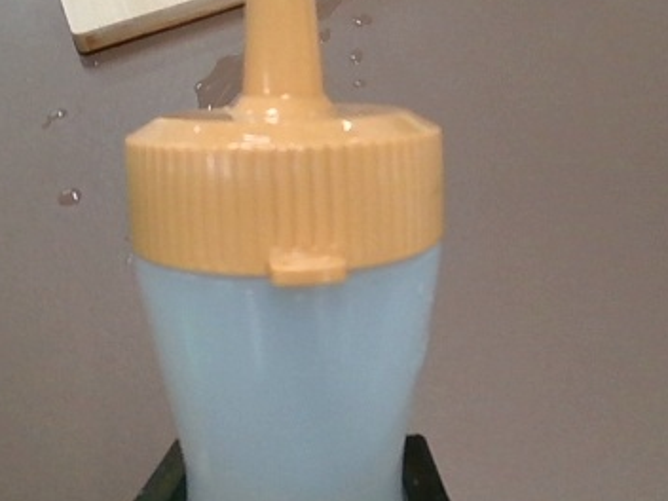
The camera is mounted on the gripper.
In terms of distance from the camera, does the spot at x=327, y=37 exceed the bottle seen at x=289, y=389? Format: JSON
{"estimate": true}

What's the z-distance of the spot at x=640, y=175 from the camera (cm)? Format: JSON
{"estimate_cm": 35.0}

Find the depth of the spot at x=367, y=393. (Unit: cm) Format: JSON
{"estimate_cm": 12.7}

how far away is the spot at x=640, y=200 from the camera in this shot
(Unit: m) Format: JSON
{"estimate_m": 0.341}

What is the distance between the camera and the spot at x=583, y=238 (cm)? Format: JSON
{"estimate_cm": 33.1}

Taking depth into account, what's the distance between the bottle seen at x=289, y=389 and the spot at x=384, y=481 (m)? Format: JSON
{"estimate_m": 0.030}

